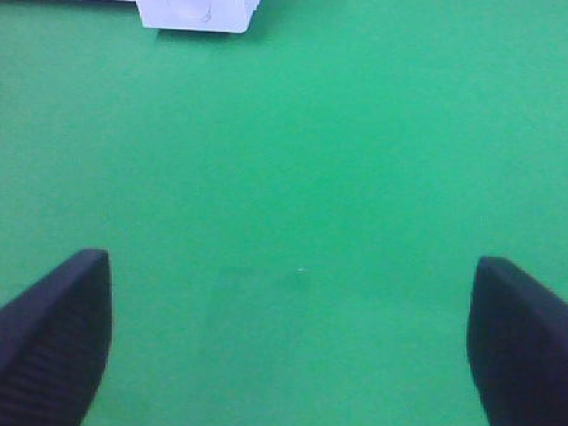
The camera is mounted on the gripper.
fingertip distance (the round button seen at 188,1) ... 42.0 cm
